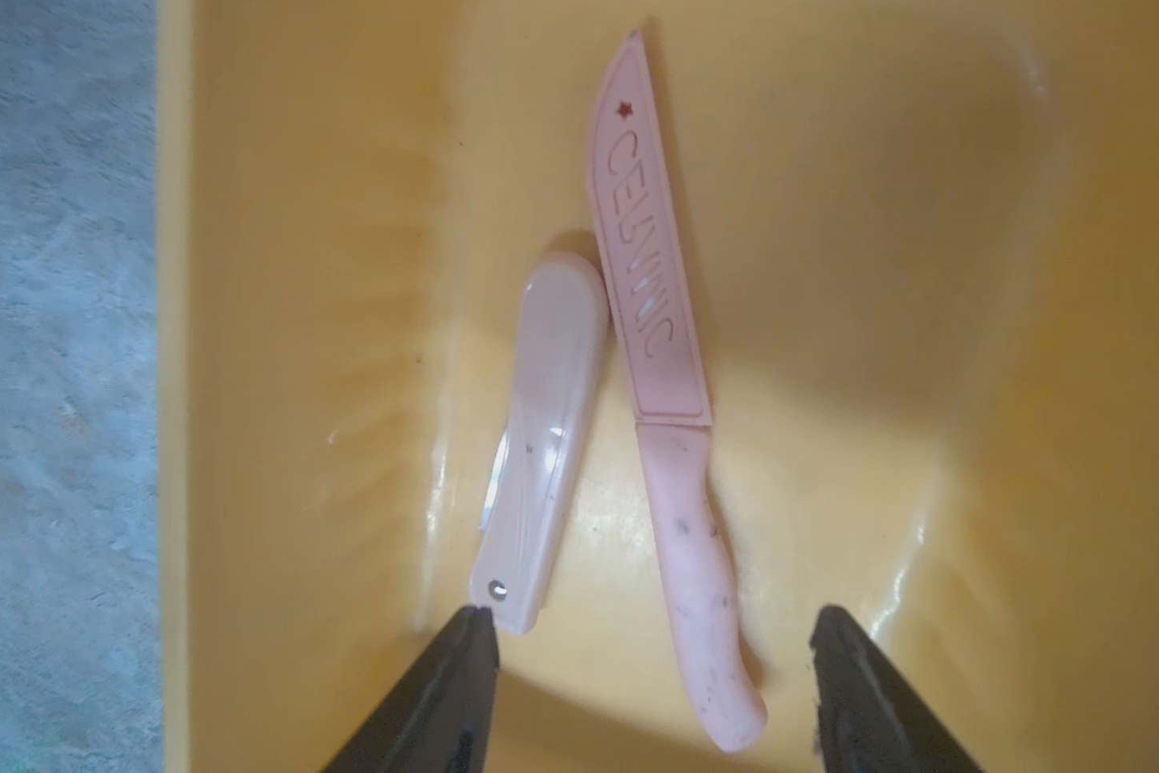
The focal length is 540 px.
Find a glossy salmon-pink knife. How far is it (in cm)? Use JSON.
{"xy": [631, 186], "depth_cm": 13.1}
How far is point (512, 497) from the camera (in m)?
0.145
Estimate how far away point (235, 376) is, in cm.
9.8
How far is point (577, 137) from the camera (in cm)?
13.4
